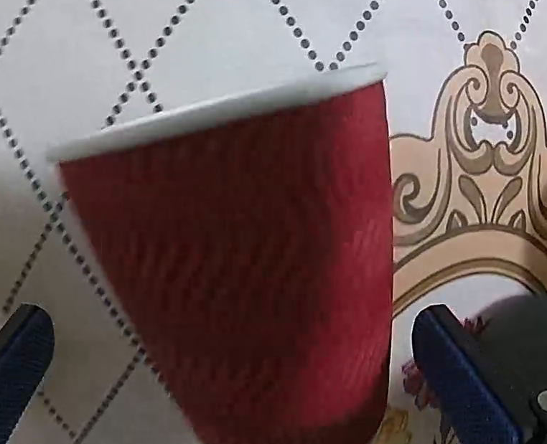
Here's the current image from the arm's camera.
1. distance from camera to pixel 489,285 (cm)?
16.7 centimetres.
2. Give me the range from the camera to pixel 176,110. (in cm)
14.6 centimetres.
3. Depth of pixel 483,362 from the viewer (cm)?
9.0 centimetres.
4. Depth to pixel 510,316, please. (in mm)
168 millimetres.
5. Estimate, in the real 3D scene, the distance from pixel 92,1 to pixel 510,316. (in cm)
21.1 centimetres.
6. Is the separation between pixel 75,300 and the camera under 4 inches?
No.
